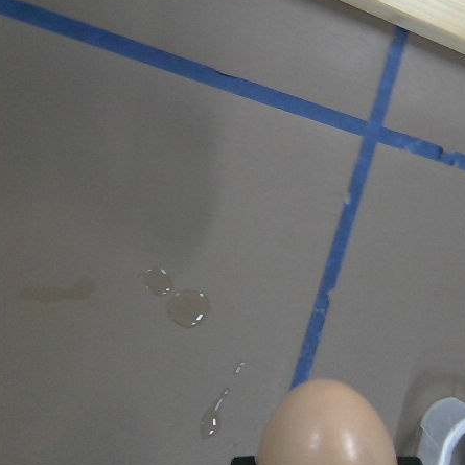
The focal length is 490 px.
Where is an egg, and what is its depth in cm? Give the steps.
Position in the image: (323, 427)
Edges: (268, 424), (384, 424)
Size in pixels = 384 - 268 = 116 px
Actual size ≈ 4.1 cm
Distance = focal length × actual size / size in pixels = 490 × 4.1 / 116 = 17.3 cm
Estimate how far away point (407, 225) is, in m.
0.313
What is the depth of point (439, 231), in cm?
31.9
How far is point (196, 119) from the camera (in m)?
0.276
